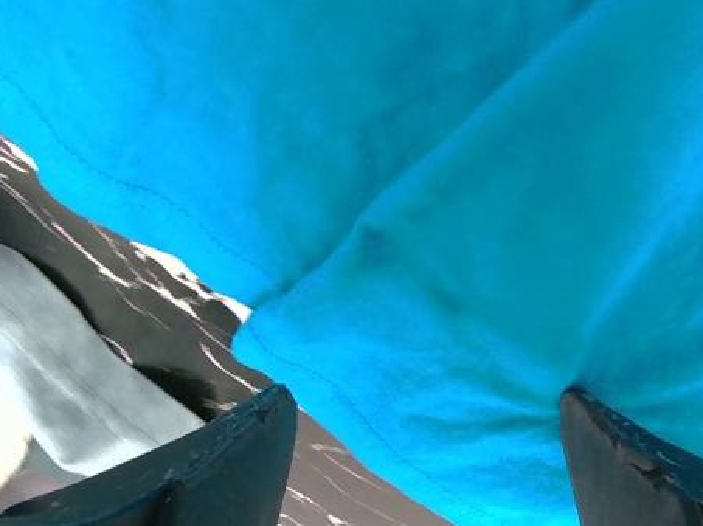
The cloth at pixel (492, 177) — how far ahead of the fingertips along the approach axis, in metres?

0.011 m along the approach axis.

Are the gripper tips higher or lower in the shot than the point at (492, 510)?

The gripper tips are higher in the shot.

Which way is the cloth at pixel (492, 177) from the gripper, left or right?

Confirmed: right.

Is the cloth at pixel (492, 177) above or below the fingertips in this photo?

The cloth at pixel (492, 177) appears above the fingertips in the photo.

